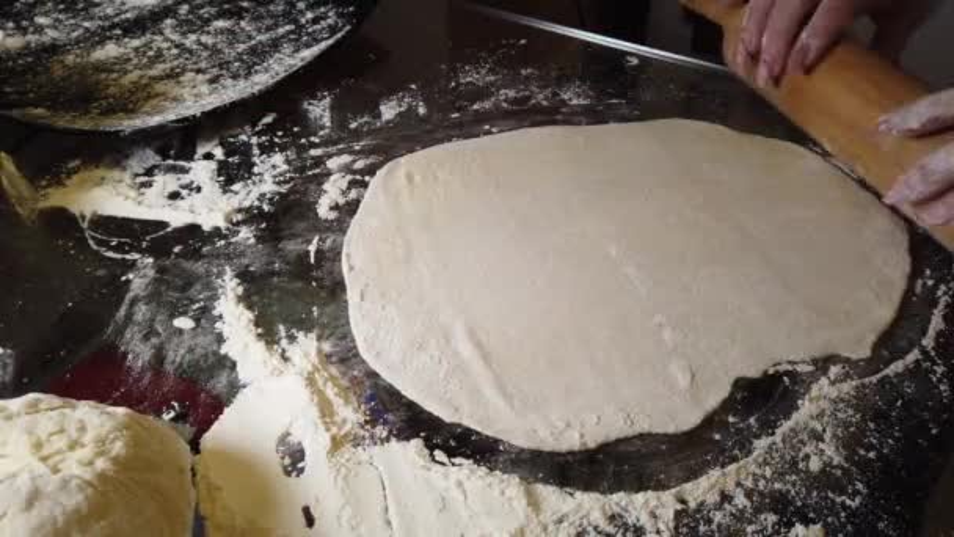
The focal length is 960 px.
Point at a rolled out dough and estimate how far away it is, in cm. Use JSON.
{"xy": [612, 277], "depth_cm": 68.4}
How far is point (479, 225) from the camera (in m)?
0.72
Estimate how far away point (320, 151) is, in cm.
80.8
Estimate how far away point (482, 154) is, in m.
0.78
